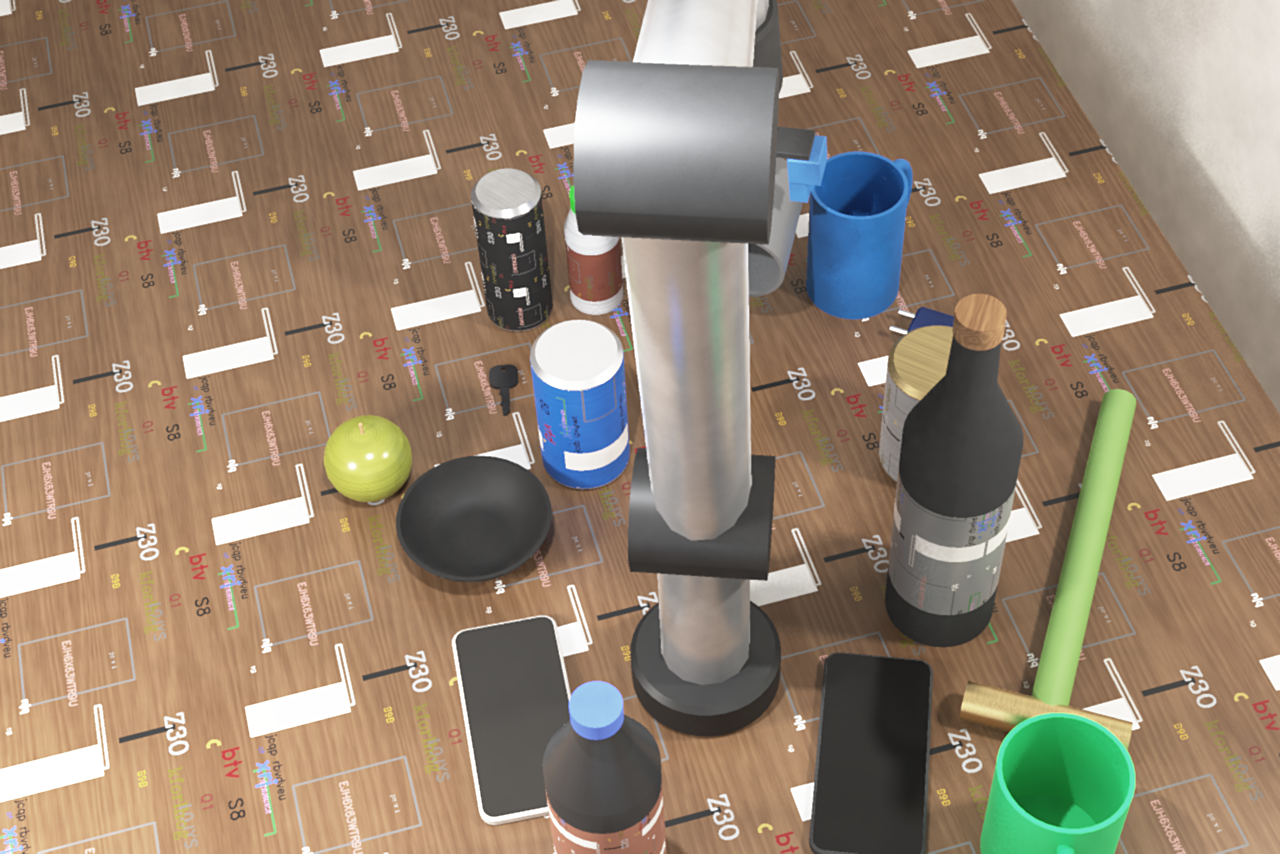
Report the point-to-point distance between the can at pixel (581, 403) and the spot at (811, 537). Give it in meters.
0.20 m.

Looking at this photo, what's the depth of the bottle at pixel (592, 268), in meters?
1.53 m.

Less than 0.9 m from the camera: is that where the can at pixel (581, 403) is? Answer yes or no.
No.

